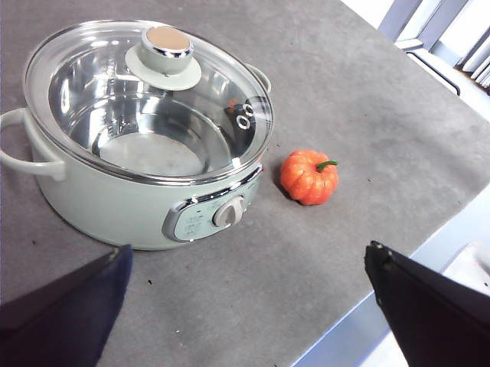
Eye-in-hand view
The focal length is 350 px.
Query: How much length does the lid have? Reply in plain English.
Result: Best guess, 23.0 centimeters.
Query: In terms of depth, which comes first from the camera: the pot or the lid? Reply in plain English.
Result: The pot is nearer the lens.
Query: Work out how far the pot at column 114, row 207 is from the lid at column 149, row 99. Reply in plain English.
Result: Around 19.7 centimeters.
